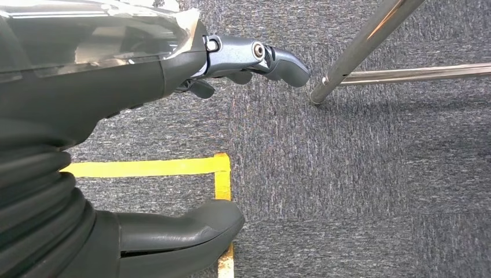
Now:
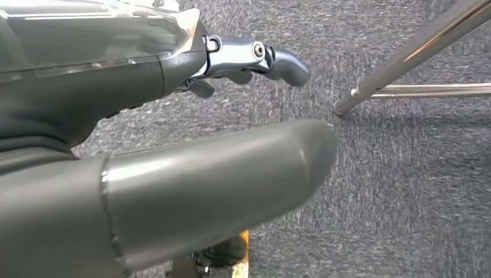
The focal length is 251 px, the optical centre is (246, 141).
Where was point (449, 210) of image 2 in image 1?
[427, 192]
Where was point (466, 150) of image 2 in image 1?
[441, 133]
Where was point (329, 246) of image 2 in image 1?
[312, 234]
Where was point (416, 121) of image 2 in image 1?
[391, 107]
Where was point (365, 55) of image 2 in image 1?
[339, 45]
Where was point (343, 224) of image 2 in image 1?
[325, 212]
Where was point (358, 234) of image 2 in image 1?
[340, 221]
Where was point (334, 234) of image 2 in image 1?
[317, 222]
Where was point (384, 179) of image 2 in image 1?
[363, 165]
